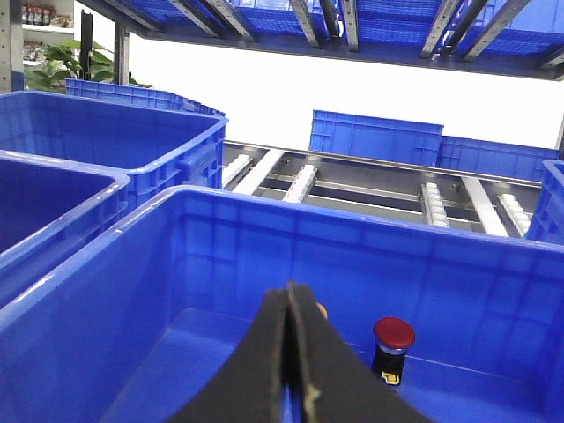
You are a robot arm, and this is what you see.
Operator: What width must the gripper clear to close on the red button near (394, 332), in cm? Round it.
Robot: Approximately 4 centimetres
